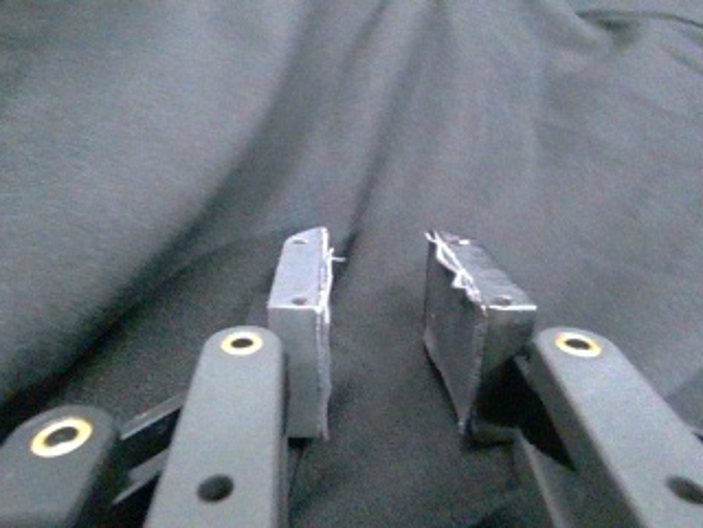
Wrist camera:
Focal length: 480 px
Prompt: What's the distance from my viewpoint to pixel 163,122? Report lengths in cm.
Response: 11 cm.

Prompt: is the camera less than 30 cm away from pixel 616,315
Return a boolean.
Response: True

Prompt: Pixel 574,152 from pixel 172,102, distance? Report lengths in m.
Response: 0.15 m.

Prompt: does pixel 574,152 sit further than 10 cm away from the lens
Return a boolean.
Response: True

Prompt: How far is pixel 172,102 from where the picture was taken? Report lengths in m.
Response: 0.12 m.

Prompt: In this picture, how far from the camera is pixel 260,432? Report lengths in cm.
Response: 6 cm.

